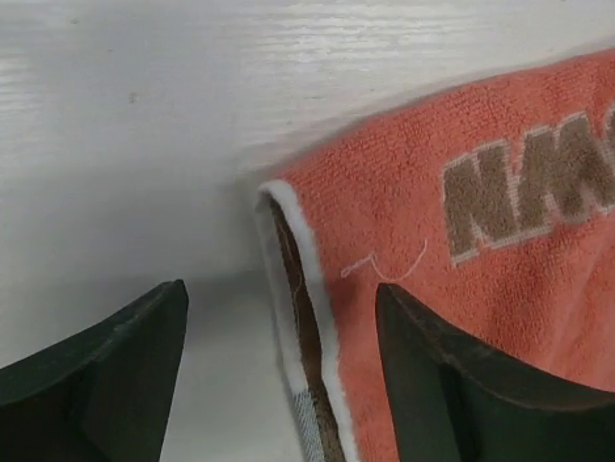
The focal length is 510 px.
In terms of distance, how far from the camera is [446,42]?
0.543ft

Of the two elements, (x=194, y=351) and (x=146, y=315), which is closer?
(x=146, y=315)

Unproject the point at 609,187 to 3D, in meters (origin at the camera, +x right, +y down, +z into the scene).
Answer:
(0.110, -0.016, 0.187)

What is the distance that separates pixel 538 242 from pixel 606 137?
0.047 meters

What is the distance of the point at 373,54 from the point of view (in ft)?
0.518

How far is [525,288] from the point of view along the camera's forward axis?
19.2 cm

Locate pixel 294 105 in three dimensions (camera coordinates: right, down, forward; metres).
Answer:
(-0.004, -0.037, 0.153)

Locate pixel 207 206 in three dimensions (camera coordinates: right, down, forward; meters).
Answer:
(-0.030, -0.007, 0.152)

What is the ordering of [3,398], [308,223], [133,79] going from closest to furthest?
1. [3,398]
2. [133,79]
3. [308,223]

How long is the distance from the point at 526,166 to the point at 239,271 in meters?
0.106

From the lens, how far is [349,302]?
171 millimetres

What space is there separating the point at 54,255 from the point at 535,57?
168mm

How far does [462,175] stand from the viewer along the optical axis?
0.175m

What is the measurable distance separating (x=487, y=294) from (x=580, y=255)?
0.127ft

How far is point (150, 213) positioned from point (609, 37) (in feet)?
0.570

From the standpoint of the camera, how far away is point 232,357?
0.550ft

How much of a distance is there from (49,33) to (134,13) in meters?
0.022

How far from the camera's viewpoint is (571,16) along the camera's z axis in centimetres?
18.0

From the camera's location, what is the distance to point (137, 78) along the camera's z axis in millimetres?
136

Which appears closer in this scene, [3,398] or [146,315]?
[3,398]

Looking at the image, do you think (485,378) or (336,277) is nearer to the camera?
(485,378)

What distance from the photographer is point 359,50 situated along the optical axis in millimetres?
156

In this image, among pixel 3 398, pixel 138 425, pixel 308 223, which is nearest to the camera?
pixel 3 398
